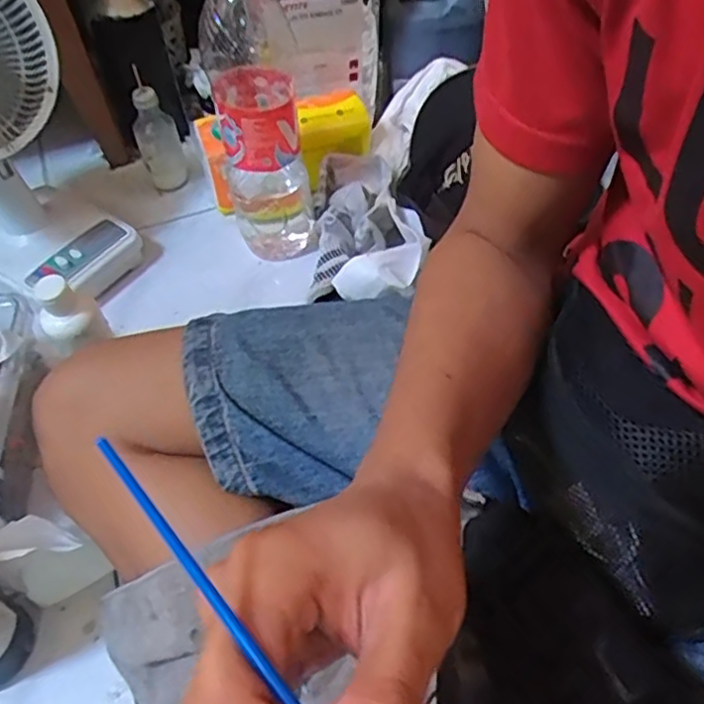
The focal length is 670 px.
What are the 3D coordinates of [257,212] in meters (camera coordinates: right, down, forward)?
(-0.114, -0.168, 0.808)

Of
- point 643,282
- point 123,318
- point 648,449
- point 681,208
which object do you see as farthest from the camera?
point 123,318

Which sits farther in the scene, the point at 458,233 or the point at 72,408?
the point at 72,408

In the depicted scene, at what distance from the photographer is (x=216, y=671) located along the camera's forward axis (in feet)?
0.505

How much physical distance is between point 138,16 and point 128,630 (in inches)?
29.46

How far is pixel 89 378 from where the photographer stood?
0.476 m

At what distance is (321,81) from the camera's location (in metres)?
0.840

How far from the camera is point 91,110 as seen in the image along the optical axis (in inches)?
38.38

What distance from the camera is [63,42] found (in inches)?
32.60

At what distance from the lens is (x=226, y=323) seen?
50.2 cm

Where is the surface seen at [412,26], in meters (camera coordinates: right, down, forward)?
(0.077, -0.412, 0.850)

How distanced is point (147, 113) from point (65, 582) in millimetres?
547

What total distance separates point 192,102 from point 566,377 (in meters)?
0.810

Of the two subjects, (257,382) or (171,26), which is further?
(171,26)

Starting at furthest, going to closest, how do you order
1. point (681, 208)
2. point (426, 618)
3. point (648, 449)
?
point (648, 449)
point (681, 208)
point (426, 618)

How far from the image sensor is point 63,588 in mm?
524

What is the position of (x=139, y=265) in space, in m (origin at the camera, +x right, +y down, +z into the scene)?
(-0.244, -0.100, 0.770)

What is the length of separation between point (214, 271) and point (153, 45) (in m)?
0.357

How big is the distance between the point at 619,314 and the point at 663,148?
118 millimetres

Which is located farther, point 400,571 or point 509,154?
point 509,154

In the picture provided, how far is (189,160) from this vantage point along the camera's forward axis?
36.42 inches

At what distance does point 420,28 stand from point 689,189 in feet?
2.225

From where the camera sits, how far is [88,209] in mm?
805
